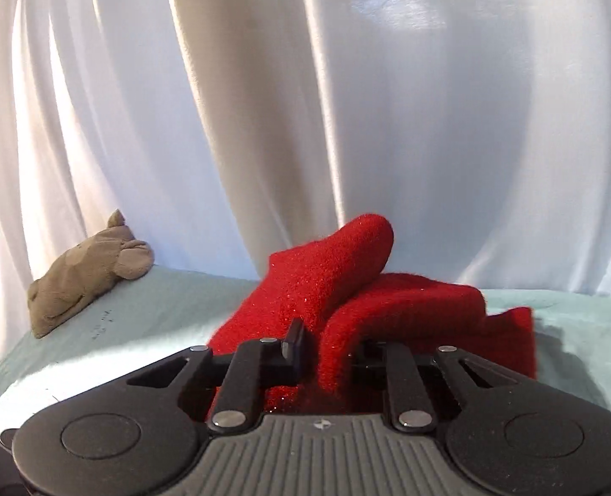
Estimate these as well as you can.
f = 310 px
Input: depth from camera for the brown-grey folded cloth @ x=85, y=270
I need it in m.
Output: 0.522 m
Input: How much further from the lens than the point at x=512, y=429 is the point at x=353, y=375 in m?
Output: 0.047 m
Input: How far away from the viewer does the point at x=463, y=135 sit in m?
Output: 0.254 m
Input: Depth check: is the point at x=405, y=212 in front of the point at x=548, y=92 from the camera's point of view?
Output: No
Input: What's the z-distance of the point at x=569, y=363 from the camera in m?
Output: 0.185 m
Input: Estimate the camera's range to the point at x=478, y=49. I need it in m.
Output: 0.199 m
